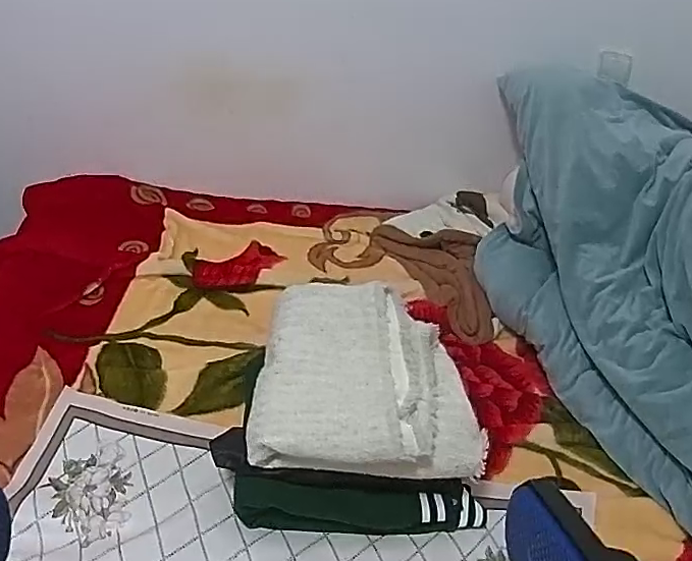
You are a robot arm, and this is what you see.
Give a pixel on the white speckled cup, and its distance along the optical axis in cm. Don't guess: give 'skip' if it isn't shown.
skip

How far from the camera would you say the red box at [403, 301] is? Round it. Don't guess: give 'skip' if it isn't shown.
skip

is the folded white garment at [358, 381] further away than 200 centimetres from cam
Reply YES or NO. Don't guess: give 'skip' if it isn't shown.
NO

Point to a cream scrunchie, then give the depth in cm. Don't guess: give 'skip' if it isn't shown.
skip

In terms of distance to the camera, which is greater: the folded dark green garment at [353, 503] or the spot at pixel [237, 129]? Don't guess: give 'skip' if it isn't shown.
the spot at pixel [237, 129]

